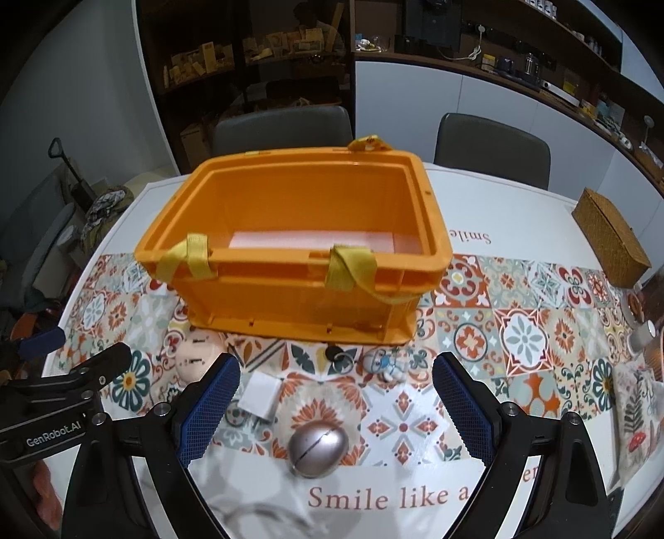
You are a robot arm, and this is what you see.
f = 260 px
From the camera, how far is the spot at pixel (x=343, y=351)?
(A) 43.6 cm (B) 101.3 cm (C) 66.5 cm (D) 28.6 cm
D
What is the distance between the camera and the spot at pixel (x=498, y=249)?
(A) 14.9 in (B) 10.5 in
A
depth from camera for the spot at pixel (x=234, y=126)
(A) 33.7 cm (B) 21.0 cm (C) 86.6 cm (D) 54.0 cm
D
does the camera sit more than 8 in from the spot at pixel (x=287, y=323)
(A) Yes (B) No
A
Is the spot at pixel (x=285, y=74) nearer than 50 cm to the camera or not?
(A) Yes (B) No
B
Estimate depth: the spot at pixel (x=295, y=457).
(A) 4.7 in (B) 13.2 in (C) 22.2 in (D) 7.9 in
D
